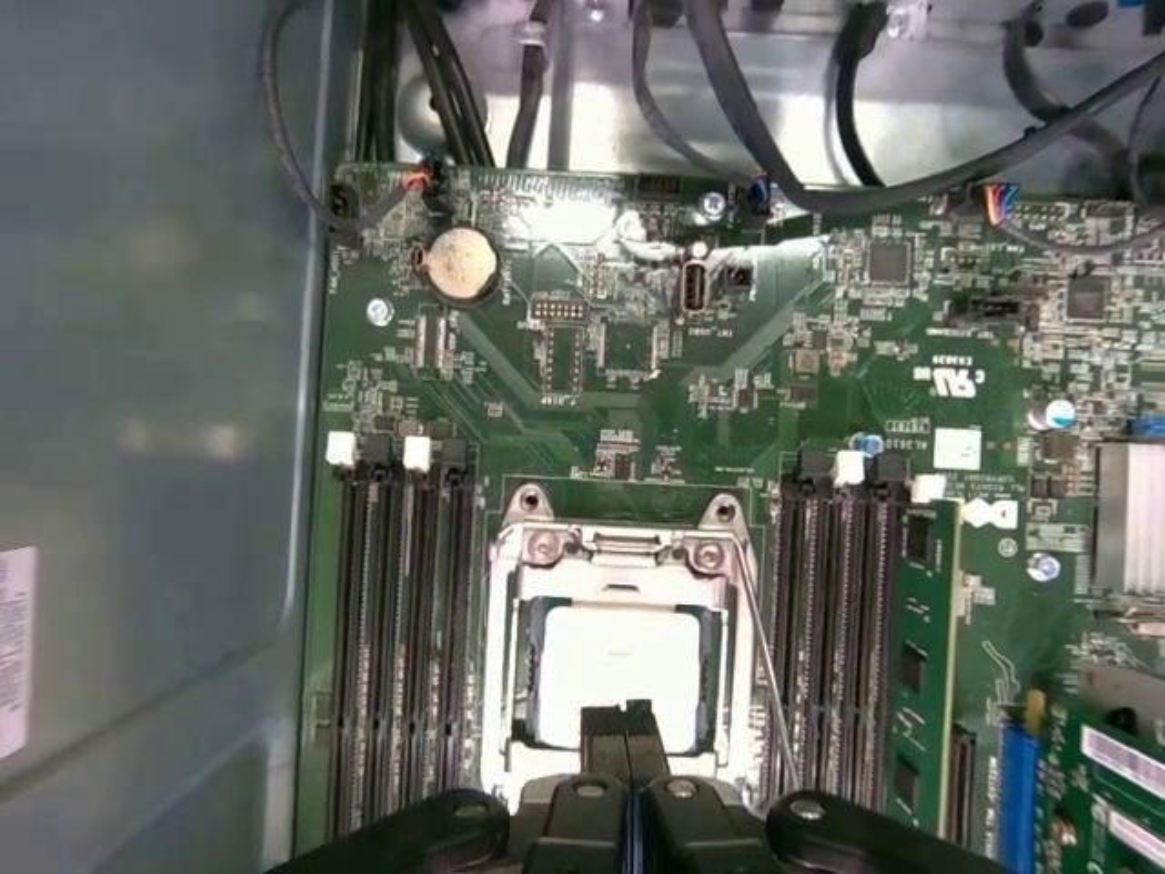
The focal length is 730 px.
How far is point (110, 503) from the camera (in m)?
0.122
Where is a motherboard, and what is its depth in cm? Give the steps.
Location: (658, 428)
Edges: (314, 507), (1153, 538)
Span in pixels = sqrt((1153 - 314)**2 + (538 - 507)**2) = 840 px
True span ~ 23.6 cm
Distance from the camera = focal length * true span / span in pixels = 730 * 23.6 / 840 = 20.5 cm
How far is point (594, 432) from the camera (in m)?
0.208
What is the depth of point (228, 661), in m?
0.168
